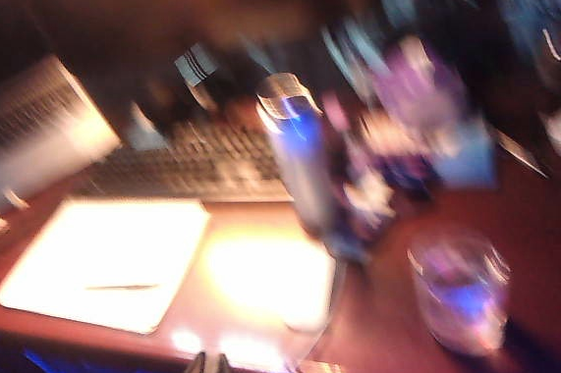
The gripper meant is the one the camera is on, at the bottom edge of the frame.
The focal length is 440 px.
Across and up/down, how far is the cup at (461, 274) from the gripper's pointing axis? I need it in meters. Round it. 0.22 m right, then 0.23 m down.
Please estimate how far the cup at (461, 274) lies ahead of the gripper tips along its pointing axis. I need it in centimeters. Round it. 29 cm.
